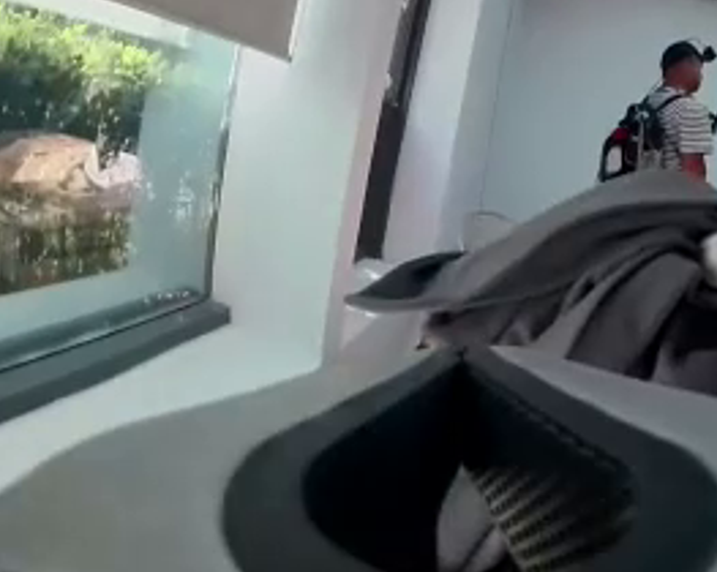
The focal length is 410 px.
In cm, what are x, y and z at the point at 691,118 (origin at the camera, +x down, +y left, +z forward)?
(-63.4, -140.6, 127.1)

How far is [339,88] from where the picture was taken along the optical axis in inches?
32.21

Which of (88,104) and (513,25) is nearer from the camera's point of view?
(88,104)

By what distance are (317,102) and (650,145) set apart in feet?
4.95

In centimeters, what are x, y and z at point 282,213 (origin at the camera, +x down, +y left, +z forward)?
(-16.2, 18.0, 97.1)

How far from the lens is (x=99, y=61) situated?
67.6cm

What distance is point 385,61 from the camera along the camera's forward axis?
2.727ft

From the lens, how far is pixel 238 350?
104.9cm

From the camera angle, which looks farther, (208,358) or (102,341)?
(208,358)

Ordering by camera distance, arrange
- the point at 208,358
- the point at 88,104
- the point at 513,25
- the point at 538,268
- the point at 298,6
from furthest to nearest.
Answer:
the point at 513,25 → the point at 208,358 → the point at 298,6 → the point at 88,104 → the point at 538,268

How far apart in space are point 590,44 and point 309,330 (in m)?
2.84

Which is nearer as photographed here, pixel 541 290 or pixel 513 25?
pixel 541 290

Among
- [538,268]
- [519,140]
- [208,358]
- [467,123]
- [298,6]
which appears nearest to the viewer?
[538,268]

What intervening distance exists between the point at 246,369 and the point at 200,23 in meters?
0.72

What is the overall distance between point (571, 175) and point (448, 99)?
1660 mm

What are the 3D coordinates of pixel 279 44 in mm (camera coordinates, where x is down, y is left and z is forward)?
(-504, 195, 797)

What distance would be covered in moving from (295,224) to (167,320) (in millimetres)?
392

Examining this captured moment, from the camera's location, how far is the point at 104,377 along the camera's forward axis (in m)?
0.84

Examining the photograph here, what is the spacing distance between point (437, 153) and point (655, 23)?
7.432 feet

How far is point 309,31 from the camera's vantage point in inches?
31.82

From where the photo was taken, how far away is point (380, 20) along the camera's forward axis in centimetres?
75.0

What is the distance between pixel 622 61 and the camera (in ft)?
7.32

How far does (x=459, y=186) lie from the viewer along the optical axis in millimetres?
1836
